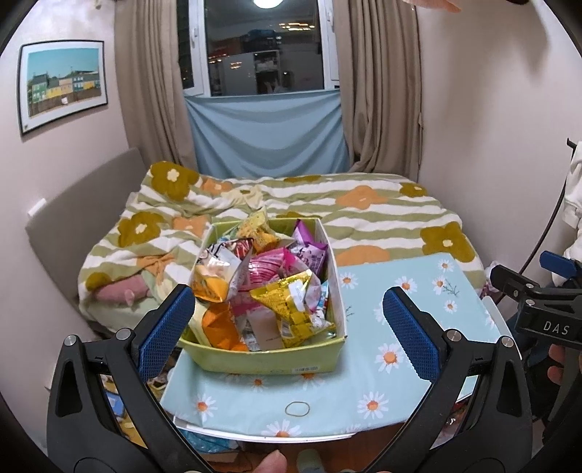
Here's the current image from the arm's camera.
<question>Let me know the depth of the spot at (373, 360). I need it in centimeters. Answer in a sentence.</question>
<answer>The distance from the camera to the spot at (373, 360) is 33.0 centimeters.</answer>
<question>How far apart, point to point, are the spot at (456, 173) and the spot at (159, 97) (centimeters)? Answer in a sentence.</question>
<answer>A string stretched from the spot at (456, 173) to the spot at (159, 97) would measure 197.4 centimeters.</answer>
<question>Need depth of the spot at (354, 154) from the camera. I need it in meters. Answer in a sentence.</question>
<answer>Seen from the camera, the spot at (354, 154) lies at a depth of 1.521 meters.</answer>
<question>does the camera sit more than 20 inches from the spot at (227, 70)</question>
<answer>yes</answer>
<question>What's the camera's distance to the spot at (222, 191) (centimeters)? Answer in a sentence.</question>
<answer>The spot at (222, 191) lies at roughly 125.6 centimeters from the camera.</answer>
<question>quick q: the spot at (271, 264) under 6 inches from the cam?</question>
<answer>no</answer>
